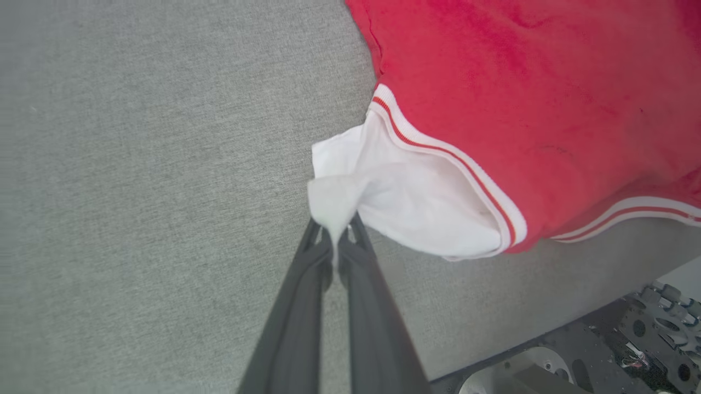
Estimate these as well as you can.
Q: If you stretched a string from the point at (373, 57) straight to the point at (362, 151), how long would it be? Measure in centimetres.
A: 7.0 cm
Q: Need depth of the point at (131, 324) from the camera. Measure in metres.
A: 0.152 m
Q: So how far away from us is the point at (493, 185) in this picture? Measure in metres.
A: 0.139 m
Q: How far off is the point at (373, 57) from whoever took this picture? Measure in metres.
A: 0.182 m
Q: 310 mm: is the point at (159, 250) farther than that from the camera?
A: No
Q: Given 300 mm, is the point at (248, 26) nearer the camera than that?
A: Yes
